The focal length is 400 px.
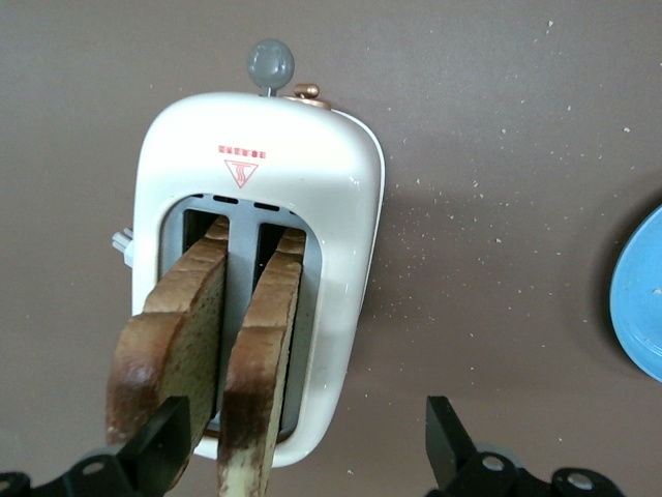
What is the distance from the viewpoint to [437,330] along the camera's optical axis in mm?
379

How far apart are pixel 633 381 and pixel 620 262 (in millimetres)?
131

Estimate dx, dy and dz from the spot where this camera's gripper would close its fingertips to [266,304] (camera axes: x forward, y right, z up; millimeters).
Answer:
(10, -19, 40)

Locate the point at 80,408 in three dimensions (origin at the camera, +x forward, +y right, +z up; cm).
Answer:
(46.0, -29.5, -18.0)

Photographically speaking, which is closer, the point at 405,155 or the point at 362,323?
the point at 405,155

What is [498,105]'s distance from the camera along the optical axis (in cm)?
31.9

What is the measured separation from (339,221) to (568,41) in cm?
24.8

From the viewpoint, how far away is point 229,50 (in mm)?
332

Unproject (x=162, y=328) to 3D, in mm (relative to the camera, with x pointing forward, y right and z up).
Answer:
(160, -69, -31)

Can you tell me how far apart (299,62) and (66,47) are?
20.7 centimetres

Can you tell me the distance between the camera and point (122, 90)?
35.2 centimetres

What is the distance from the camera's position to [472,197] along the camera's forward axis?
34.1 cm

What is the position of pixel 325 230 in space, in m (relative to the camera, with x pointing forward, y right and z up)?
(0.199, -0.004, 0.011)

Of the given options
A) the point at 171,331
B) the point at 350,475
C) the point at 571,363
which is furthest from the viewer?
the point at 350,475

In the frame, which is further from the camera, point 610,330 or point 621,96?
point 610,330

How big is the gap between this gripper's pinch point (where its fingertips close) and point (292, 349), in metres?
0.06

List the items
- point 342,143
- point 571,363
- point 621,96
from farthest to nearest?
point 571,363 > point 621,96 > point 342,143

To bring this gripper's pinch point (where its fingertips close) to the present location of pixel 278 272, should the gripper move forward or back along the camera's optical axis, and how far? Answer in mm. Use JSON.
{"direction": "forward", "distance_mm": 34}

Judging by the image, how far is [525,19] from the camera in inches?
11.80

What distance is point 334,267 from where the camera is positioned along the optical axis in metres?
0.20

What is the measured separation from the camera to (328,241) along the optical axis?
201mm

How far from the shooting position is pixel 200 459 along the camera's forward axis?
0.46m

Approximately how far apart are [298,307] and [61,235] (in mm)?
316

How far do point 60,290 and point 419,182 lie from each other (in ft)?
1.25

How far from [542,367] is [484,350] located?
0.185 ft

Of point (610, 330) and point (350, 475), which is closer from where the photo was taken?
point (610, 330)

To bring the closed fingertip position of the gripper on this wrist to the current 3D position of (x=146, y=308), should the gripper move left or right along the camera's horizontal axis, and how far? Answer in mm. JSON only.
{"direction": "left", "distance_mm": 69}
